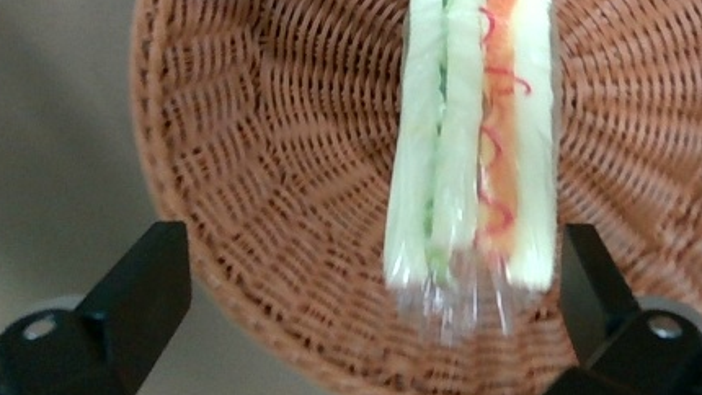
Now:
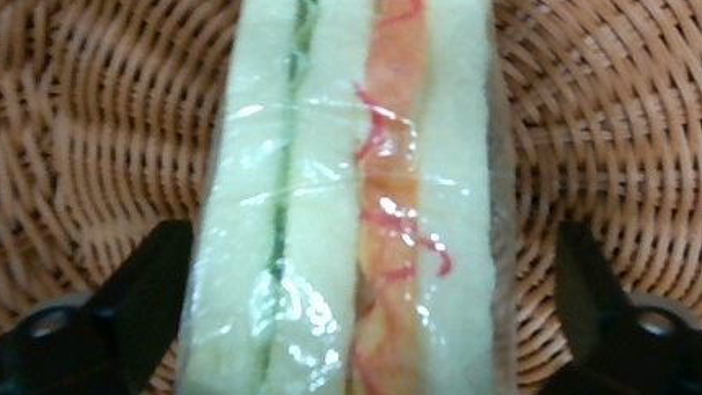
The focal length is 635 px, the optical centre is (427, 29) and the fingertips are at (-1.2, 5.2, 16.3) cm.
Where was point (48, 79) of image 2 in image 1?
[258, 32]
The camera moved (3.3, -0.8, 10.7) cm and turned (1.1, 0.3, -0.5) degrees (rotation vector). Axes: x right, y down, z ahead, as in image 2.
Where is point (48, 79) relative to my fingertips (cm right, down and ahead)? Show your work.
In image 1: (258, 32)
Lens distortion: small
Corrected for the turn = (258, 32) rotated by (-1.1, -0.3, 0.5) degrees = (254, 43)
Parallax in x = 254 - 48 = 206 px
Pixels from centre = 254 - 427 = -173 px
Depth = (focal length × move right - pixels from centre × move ahead) / parallax = (635 × 3.3 - (-173) × 10.7) / 206 = (2095.5 - (-1851.1)) / 206 = 3946.6 / 206 = 19.2 cm
Right of the camera = (x - centre x) × depth / focal length = (48 - 427) × 19.2 / 635 = -11.5 cm
Down from the camera = (y - centre y) × depth / focal length = (79 - 29) × 19.2 / 635 = 1.5 cm
Offset = (right, down, depth) - fingertips = (-11.5, 1.5, 19.2) - (-1.2, 5.2, 16.3) = (-10.3, -3.7, 2.9) cm
Would the fingertips close on that exact spot? no
